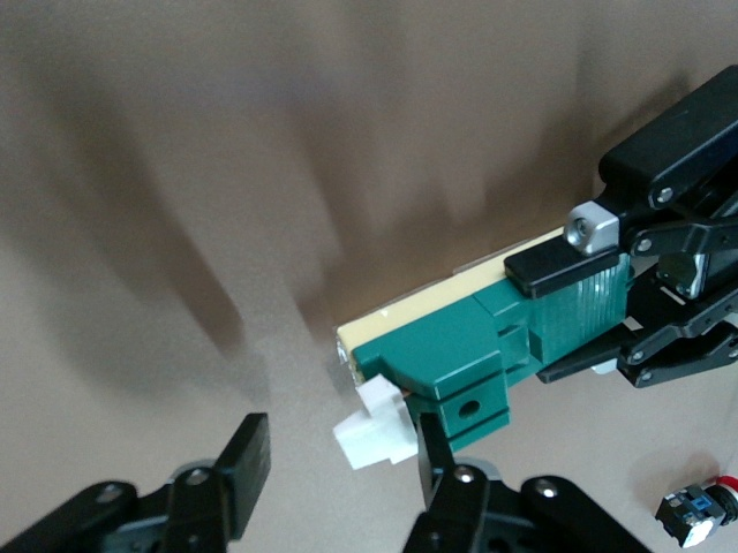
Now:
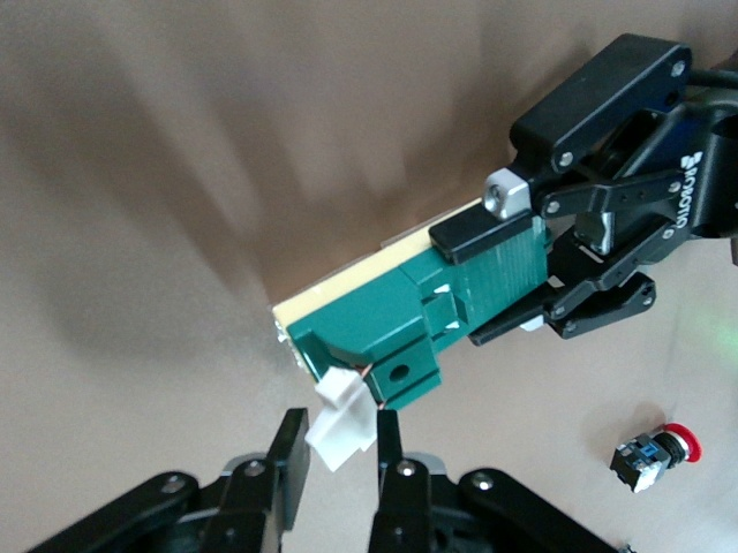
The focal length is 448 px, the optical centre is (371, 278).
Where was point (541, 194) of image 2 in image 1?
[632, 230]
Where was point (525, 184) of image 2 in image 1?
[615, 219]
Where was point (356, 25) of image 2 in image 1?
[455, 47]
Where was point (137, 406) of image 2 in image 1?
[194, 417]
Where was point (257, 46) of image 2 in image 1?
[355, 64]
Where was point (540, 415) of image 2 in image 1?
[589, 456]
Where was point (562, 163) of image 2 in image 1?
[660, 198]
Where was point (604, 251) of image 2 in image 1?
[693, 295]
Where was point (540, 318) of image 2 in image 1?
[613, 362]
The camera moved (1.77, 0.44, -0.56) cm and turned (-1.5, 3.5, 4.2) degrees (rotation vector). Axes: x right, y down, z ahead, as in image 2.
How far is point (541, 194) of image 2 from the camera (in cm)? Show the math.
Same point in image 1: (632, 230)
Lens distortion: small
Corrected for the turn = (632, 230) rotated by (1.5, -3.5, -4.2) degrees = (593, 202)
Parallax in x = 593 - 541 = 52 px
Pixels from centre = 593 - 371 = 222 px
Depth = (focal length × move right - pixels from centre × move ahead) / parallax = (448 × 1.77 - 222 × (-0.56)) / 52 = (792.96 - (-124.32)) / 52 = 917.28 / 52 = 17.6 cm
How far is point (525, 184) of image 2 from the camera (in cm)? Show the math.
Same point in image 1: (615, 219)
Lens distortion: small
Corrected for the turn = (615, 219) rotated by (1.5, -3.5, -4.2) degrees = (576, 193)
Parallax in x = 576 - 525 = 51 px
Pixels from centre = 576 - 371 = 205 px
Depth = (focal length × move right - pixels from centre × move ahead) / parallax = (448 × 1.77 - 205 × (-0.56)) / 51 = (792.96 - (-114.8)) / 51 = 907.76 / 51 = 17.8 cm
